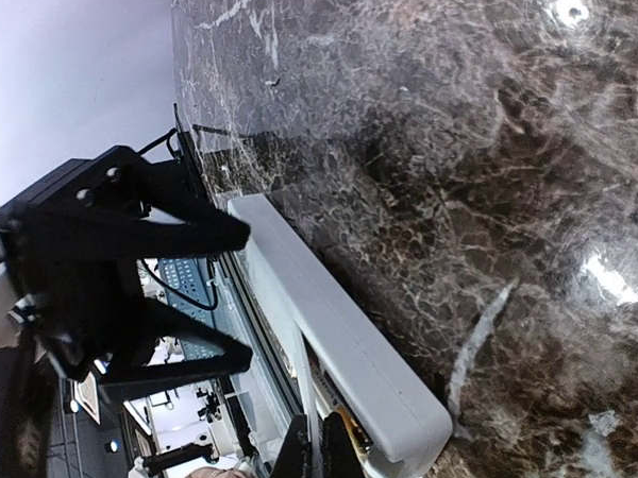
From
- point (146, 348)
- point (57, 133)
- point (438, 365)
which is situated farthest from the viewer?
point (57, 133)

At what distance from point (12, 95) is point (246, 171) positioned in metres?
0.584

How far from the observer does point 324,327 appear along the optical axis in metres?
0.104

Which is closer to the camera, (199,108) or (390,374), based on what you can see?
(390,374)

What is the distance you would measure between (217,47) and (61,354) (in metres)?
0.213

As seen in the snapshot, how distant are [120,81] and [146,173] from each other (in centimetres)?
53.2

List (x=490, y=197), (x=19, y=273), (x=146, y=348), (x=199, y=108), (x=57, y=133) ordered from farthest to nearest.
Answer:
(x=57, y=133)
(x=199, y=108)
(x=146, y=348)
(x=19, y=273)
(x=490, y=197)

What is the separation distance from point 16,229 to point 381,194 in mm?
128

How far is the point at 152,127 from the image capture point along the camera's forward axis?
2.020 ft

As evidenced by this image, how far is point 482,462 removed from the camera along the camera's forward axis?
7.3 cm

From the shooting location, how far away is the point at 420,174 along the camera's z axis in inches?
3.05

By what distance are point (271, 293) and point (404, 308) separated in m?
0.057

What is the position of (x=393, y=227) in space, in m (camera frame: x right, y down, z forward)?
(0.019, -0.003, 0.091)

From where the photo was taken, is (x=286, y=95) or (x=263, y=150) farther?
(x=263, y=150)

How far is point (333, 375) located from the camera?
93 millimetres

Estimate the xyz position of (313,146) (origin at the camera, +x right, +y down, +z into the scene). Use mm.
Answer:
(-2, -32, 123)

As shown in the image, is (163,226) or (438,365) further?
(163,226)

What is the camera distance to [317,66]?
107 millimetres

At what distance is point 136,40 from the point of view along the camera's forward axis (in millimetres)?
500

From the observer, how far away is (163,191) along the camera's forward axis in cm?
14.6

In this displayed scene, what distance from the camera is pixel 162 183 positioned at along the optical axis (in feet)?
0.485

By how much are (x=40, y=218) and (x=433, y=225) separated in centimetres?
12.5

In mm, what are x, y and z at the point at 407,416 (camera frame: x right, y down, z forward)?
(22, 43, 80)
